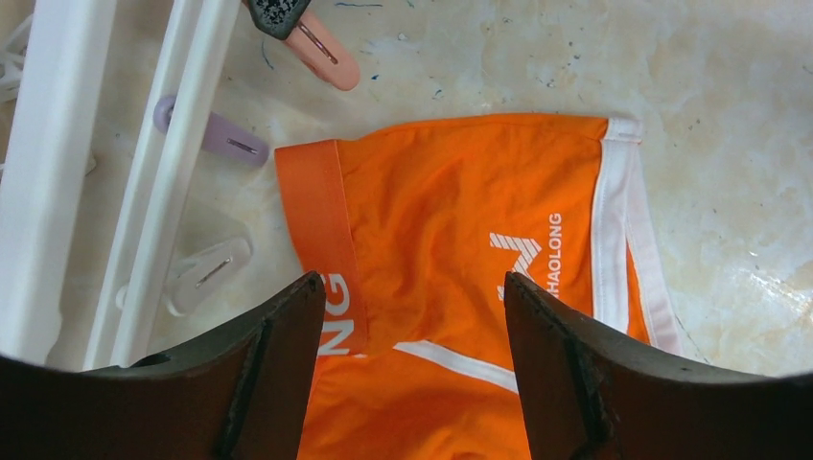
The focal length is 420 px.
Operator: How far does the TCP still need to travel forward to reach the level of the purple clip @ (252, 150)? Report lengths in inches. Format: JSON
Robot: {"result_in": 3.5}
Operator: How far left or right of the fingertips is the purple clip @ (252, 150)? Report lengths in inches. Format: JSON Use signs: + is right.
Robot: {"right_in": -3.3}
